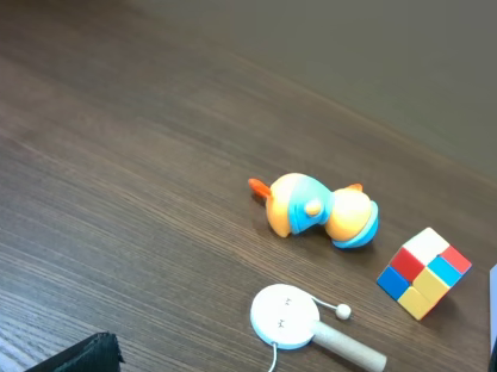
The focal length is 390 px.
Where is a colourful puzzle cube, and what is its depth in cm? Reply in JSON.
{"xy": [429, 266], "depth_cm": 31.2}
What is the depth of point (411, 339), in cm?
31.8
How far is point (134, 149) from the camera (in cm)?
36.2
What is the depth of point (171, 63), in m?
0.508
